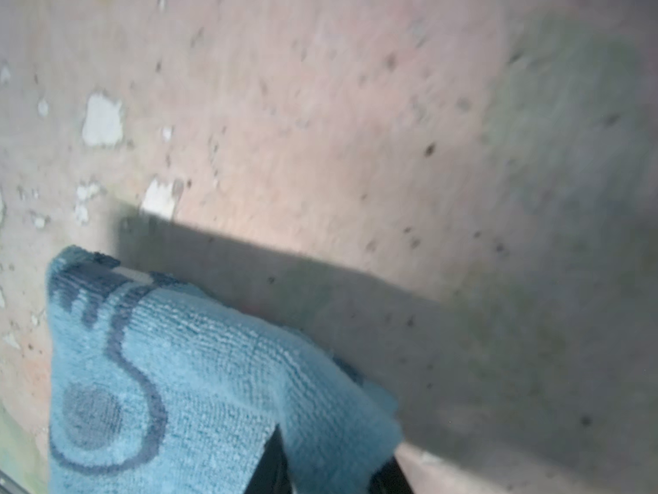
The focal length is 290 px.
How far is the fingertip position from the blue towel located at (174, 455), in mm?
It measures 56 mm.
